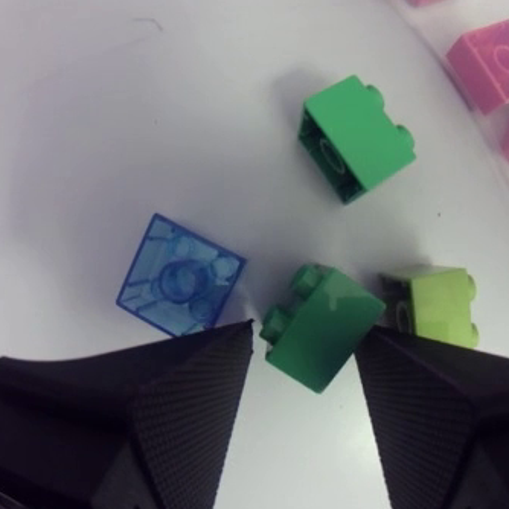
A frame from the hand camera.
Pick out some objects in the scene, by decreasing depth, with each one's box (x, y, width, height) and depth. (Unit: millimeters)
1. lime green toy block: [261, 264, 125, 129]; 108 mm
2. blue transparent toy block: [116, 215, 129, 122]; 100 mm
3. lime green toy block: [381, 267, 98, 80]; 94 mm
4. lime green toy block: [299, 76, 116, 128]; 94 mm

